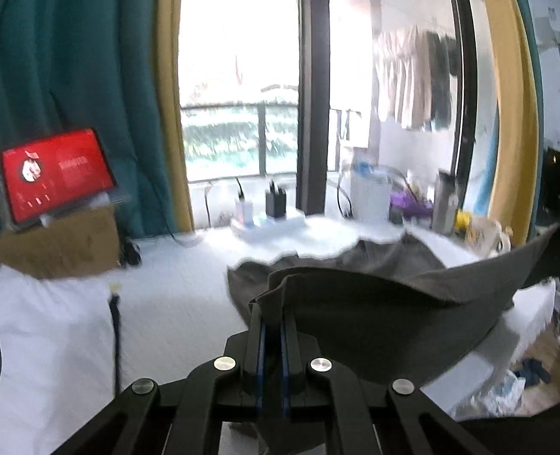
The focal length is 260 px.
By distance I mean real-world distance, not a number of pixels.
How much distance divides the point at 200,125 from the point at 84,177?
1.694m

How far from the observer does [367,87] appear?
2.123 metres

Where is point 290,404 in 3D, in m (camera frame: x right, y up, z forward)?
(0.003, -0.049, 0.061)

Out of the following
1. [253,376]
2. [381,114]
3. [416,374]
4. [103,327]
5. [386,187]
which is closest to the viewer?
[253,376]

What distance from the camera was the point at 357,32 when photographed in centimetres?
189.1

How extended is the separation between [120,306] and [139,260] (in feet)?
0.487

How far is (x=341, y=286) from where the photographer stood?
5.05 inches

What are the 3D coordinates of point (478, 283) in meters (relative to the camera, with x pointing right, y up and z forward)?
(0.153, -0.039, 0.158)

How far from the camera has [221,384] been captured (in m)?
0.067

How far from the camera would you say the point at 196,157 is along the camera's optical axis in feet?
6.679

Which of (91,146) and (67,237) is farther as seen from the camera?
(91,146)

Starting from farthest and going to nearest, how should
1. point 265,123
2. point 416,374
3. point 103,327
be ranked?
1. point 265,123
2. point 103,327
3. point 416,374

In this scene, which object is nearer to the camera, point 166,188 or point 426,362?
point 426,362

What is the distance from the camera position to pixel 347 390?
61 millimetres

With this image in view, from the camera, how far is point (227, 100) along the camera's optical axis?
5.952 ft

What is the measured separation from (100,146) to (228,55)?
1.456 meters

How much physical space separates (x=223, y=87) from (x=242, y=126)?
1.429ft

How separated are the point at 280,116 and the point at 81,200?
1.991 metres

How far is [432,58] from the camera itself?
1246mm

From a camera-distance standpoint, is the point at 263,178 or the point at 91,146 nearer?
the point at 91,146

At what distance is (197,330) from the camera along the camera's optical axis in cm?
33.8

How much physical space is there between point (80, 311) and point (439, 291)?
43.2cm

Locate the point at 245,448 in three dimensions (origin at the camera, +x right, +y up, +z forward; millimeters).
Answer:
(-32, -213, 187)
